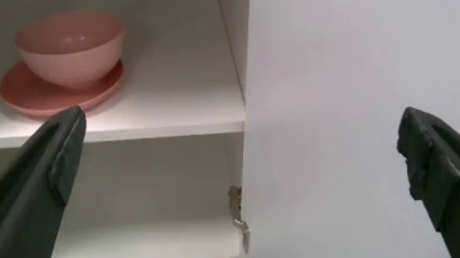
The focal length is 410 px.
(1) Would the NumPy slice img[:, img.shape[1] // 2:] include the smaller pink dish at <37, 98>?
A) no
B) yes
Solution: A
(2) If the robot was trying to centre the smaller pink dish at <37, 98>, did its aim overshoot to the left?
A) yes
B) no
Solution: B
